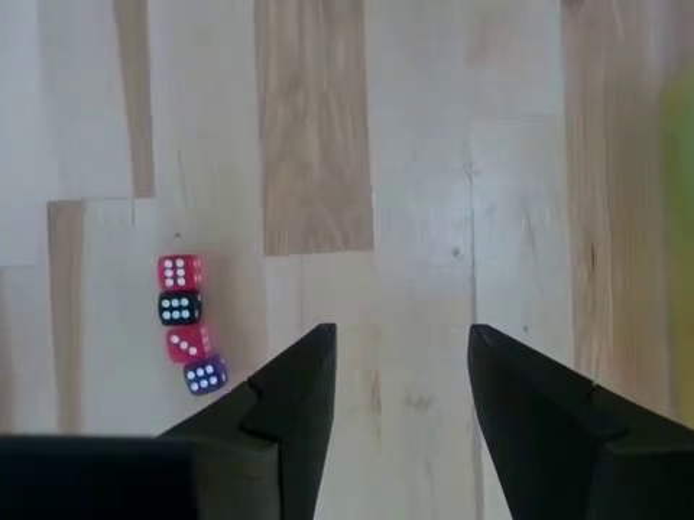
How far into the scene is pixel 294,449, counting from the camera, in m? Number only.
0.068

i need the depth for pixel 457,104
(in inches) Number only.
8.0

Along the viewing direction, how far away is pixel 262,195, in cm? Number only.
20.1

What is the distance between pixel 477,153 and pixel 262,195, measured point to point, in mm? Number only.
94

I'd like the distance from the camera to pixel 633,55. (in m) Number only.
0.207

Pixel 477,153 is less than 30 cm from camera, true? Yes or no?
Yes

